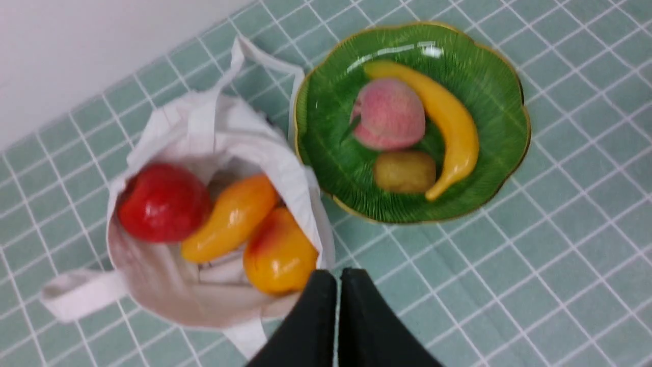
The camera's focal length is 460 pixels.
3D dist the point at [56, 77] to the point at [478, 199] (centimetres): 49
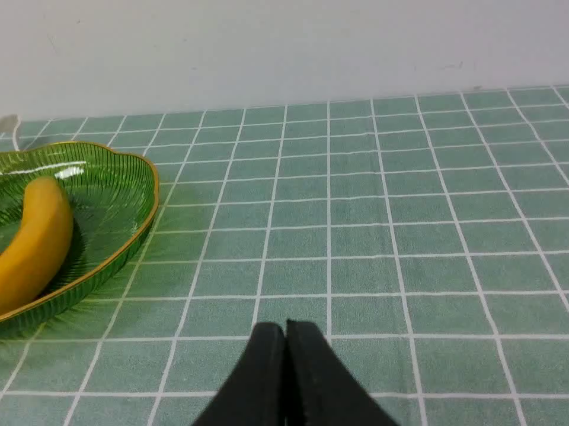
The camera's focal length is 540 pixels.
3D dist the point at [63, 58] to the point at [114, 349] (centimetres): 40
